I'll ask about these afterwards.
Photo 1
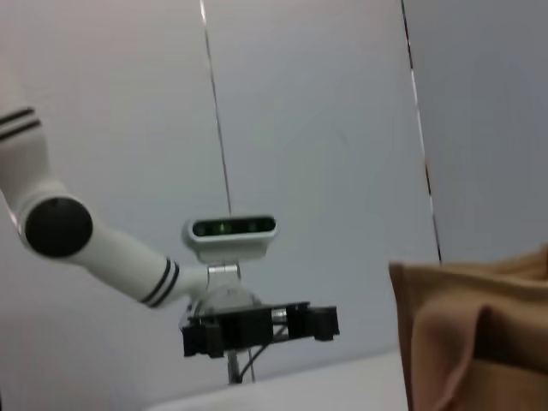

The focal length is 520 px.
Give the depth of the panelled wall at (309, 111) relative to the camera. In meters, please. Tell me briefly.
1.002 m, roughly.

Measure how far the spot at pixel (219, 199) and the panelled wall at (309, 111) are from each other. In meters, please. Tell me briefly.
Close to 0.245 m.

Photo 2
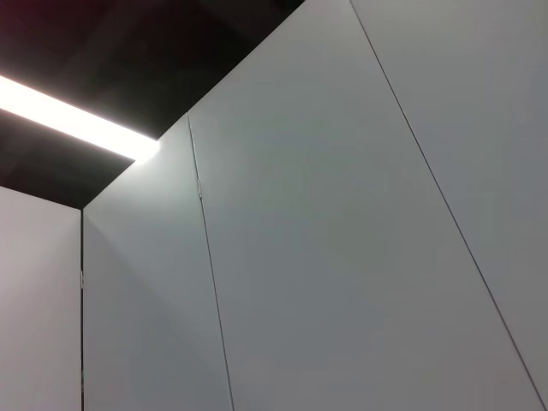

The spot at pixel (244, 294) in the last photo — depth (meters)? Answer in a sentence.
The depth is 0.801 m.

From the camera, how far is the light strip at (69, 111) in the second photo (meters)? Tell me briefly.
1.269 m.

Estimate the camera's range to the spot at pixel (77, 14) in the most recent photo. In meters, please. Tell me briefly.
1.977 m.

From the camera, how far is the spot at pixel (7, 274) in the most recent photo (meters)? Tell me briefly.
Estimated at 1.051 m.

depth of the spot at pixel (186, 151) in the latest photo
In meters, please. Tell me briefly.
Looks like 1.033 m.

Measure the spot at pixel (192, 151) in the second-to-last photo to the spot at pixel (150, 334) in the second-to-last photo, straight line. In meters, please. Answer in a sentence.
I'd say 0.330 m.

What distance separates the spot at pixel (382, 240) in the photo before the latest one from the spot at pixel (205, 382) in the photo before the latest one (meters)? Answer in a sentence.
That's roughly 0.426 m.

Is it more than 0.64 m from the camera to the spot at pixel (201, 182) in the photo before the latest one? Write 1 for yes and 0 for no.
1

